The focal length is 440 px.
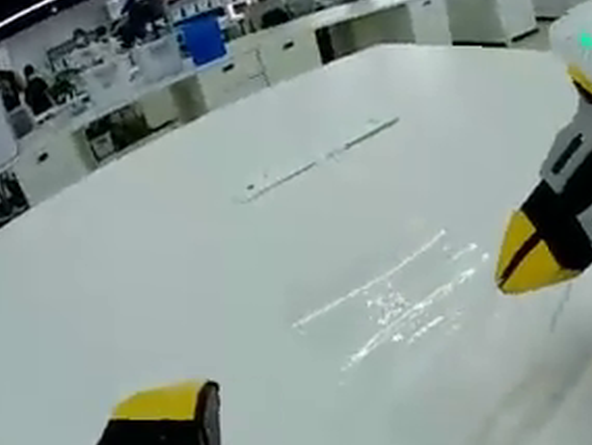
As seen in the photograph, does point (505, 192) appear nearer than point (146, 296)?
Yes

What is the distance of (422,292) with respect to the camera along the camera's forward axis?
1.130 ft

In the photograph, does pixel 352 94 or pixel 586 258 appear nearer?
pixel 586 258

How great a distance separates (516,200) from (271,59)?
2355mm

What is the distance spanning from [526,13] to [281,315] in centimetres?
490.1

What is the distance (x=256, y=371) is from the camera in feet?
1.103

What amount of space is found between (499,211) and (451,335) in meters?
0.165

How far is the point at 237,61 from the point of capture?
244.5 centimetres

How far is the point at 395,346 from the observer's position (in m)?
0.308

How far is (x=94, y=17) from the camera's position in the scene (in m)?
6.367

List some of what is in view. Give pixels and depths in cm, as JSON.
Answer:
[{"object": "white tabletop", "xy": [167, 242], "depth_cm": 57.9}]

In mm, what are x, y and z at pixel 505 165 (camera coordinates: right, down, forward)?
(241, -65, 465)

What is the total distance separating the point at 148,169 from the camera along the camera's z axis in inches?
35.73

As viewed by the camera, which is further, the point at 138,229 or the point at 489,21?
the point at 489,21

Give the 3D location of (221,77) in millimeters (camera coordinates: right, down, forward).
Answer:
(-463, -804, 2432)

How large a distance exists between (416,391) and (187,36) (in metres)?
2.555

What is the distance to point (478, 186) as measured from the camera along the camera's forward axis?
44.8 cm

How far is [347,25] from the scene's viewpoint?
3472mm
